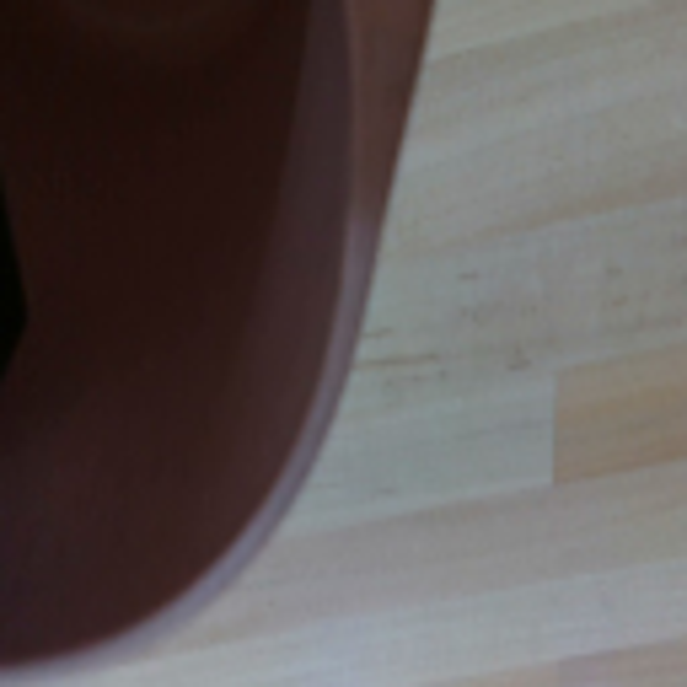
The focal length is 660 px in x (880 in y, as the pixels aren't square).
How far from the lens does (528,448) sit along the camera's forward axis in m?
0.194

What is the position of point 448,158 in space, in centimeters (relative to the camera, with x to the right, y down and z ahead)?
(2.4, -3.2, 15.4)

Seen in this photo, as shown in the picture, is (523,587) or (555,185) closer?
(555,185)

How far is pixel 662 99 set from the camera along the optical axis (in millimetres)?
150

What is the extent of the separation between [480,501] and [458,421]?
0.026 metres

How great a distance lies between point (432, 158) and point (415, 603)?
12.0cm

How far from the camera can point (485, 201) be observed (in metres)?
0.159

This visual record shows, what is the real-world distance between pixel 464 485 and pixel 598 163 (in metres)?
0.081

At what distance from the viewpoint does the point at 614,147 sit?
0.508 ft

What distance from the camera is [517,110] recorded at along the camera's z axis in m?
0.150

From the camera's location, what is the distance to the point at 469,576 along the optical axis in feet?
0.718

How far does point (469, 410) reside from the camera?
0.187 meters

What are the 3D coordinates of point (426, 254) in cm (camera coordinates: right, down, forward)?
(2.0, -1.6, 16.5)

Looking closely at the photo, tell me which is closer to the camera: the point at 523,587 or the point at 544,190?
the point at 544,190

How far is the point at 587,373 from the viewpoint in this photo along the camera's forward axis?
0.601 ft

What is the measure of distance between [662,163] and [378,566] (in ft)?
0.398
